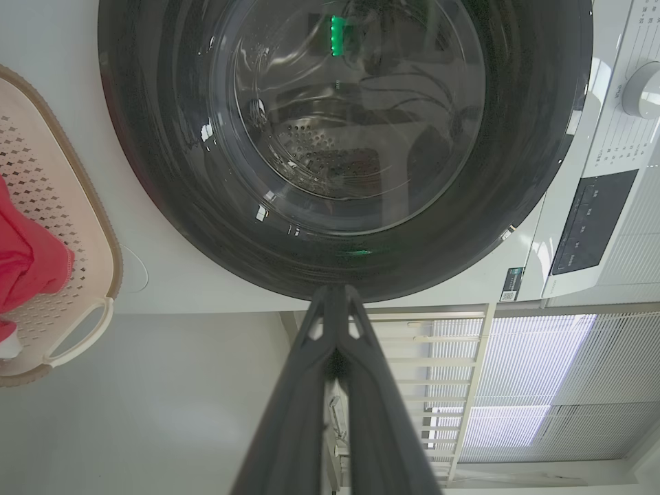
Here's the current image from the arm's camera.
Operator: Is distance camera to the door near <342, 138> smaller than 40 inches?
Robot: yes
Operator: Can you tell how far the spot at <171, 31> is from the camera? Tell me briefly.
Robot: The depth is 12.0 inches.
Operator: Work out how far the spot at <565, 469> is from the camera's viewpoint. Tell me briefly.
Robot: Around 94.9 inches.
